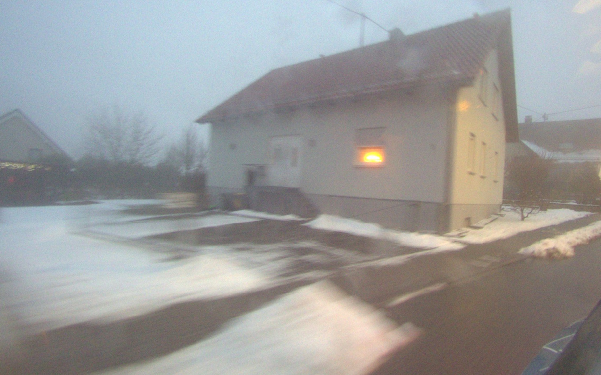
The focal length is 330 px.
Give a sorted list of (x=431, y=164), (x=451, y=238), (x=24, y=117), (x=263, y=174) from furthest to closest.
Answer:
(x=24, y=117), (x=263, y=174), (x=431, y=164), (x=451, y=238)

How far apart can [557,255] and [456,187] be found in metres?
3.28

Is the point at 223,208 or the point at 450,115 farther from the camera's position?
the point at 223,208

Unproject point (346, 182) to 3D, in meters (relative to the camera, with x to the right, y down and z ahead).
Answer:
(1.78, -0.17, 12.72)

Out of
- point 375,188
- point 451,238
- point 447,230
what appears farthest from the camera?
point 375,188

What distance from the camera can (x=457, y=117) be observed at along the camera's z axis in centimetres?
1034

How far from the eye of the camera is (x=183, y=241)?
7663 mm

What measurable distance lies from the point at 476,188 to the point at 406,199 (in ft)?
16.3

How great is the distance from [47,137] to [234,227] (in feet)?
109

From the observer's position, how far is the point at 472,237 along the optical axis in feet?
30.9

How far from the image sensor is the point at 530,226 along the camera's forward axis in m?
12.1

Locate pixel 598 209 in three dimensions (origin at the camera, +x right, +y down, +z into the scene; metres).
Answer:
(18.57, 1.32, 20.95)

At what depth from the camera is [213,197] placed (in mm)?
18057

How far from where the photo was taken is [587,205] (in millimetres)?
20986

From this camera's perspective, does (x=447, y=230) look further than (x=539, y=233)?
No

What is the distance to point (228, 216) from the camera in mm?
13007

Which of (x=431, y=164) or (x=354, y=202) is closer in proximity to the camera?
(x=431, y=164)

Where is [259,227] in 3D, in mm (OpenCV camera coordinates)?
(-1320, 1214, 10351)

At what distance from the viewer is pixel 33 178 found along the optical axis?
89.9 feet

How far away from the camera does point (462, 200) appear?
10996 mm

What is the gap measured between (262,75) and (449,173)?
10.1m

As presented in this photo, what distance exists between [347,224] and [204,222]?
4.74 metres

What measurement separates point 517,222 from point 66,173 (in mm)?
34497
